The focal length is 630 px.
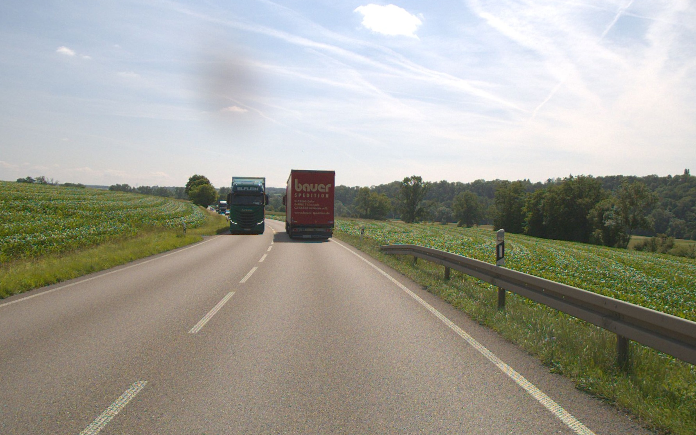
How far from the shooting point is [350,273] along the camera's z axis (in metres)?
16.3

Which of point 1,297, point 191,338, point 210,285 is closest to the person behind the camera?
point 191,338

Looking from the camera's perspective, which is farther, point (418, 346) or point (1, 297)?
point (1, 297)

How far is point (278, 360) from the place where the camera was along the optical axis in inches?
261

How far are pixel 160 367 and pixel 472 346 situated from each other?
3512 mm

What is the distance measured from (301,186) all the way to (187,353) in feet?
95.5

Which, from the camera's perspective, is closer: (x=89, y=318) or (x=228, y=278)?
(x=89, y=318)

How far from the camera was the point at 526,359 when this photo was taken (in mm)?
6781

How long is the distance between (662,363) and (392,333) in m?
3.34

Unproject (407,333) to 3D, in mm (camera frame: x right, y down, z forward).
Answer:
(773, 1432, 8223)

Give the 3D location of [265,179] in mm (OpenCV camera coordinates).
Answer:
(-6528, -2870, 50084)

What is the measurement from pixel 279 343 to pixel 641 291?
2114cm

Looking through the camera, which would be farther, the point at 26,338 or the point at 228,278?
the point at 228,278

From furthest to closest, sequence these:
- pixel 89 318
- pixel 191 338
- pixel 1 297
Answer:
1. pixel 1 297
2. pixel 89 318
3. pixel 191 338

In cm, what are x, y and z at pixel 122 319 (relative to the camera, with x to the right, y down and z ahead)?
(-325, 140, 908)

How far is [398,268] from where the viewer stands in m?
17.6

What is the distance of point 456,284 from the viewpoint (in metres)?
12.7

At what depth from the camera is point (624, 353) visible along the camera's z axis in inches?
237

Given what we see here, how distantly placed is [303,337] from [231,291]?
16.1 ft

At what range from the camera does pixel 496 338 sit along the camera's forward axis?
26.1 ft

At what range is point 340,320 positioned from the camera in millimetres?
9132

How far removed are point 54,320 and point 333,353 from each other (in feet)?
15.0

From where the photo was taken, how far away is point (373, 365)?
6.59 m
